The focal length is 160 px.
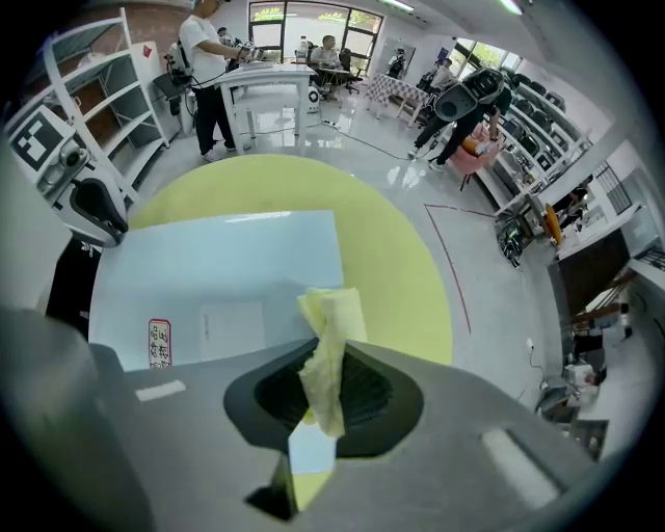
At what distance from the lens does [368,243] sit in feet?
0.712

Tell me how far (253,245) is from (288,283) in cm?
4.7

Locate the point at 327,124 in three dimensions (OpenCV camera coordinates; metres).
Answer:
(-0.012, -1.822, 1.673)

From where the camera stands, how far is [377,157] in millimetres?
1548

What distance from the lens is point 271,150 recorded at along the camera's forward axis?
134.9 centimetres

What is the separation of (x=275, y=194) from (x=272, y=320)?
0.636 feet

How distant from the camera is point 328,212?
158 millimetres

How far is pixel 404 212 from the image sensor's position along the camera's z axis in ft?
4.146

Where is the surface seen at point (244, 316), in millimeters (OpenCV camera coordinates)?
(-64, 41, 108)

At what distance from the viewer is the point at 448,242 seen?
4.015ft

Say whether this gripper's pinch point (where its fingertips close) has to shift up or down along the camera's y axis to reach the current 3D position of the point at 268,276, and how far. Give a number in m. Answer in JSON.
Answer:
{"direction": "up", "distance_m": 0.041}

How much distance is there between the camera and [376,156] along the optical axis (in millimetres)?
1553

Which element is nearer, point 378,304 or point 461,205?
point 378,304

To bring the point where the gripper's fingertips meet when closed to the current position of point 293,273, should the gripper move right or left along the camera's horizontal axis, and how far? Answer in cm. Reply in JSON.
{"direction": "left", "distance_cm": 2.2}

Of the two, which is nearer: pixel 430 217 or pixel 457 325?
pixel 457 325

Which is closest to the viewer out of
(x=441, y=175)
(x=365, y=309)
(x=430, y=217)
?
(x=365, y=309)

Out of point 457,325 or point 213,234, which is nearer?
point 213,234

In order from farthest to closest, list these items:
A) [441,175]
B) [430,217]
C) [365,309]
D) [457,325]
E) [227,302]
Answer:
[441,175] → [430,217] → [457,325] → [365,309] → [227,302]

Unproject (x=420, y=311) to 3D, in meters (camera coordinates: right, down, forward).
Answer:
(0.125, 0.067, 0.192)

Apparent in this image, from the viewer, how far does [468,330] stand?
0.940 meters

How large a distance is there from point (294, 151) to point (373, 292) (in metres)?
1.713

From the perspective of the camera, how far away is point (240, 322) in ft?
0.348

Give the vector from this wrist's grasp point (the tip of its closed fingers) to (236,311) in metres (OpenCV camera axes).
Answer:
(-0.064, -0.015, 0.002)

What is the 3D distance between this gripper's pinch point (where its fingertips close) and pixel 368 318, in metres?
0.091

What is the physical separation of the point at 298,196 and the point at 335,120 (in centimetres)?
254.3

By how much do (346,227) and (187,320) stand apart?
0.212 m
